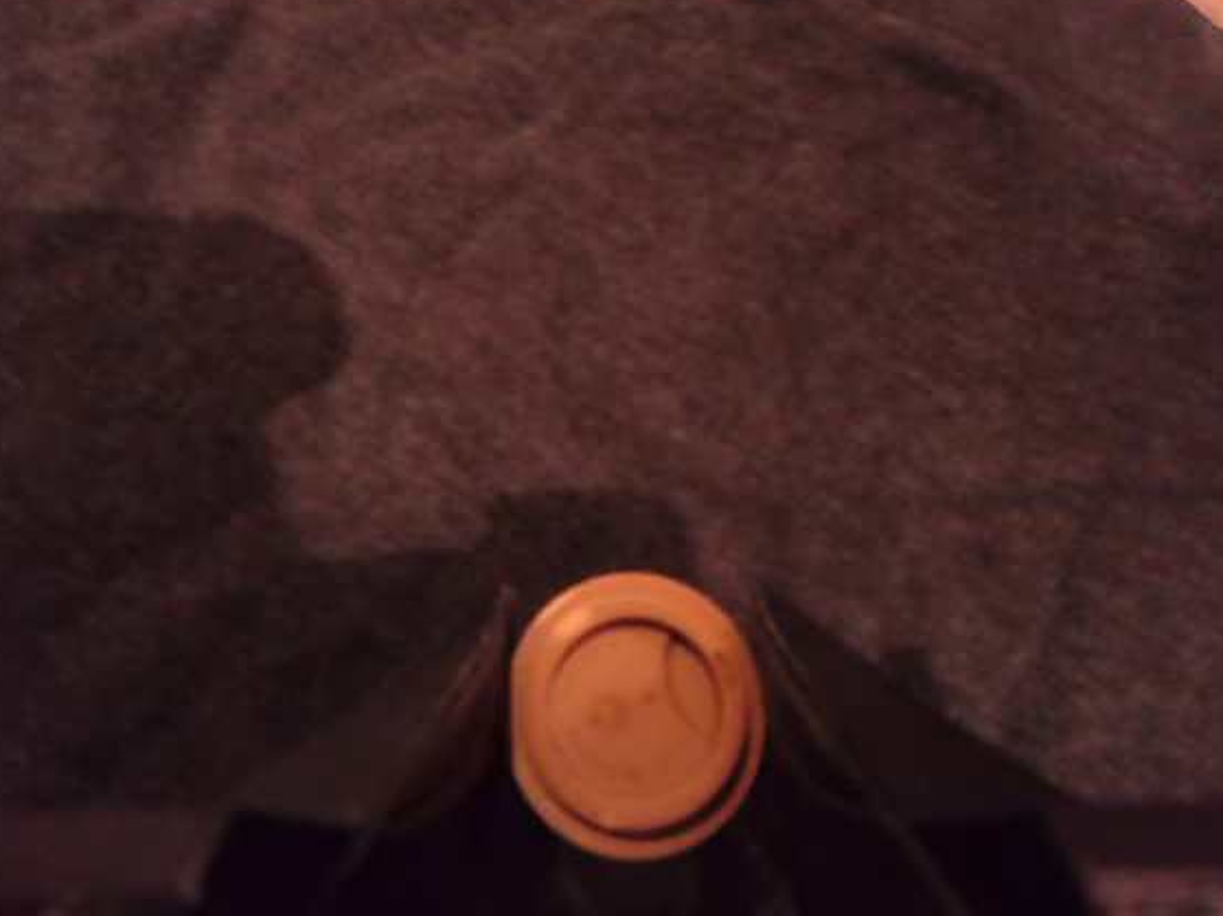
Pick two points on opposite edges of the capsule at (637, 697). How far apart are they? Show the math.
Physical size ≈ 2.8 cm
Endpoints: (637, 573), (637, 860)
Apparent size = 860 - 573 = 287 px
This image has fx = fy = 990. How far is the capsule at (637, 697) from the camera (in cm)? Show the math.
Distance from the camera = focal length * physical size / apparent size = 990 * 2.8 / 287 = 9.7 cm
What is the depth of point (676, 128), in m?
0.189
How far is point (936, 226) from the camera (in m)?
0.186
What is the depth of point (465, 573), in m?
0.146
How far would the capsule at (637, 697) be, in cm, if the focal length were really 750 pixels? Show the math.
Distance from the camera = focal length * physical size / apparent size = 750 * 2.8 / 287 = 7.3 cm
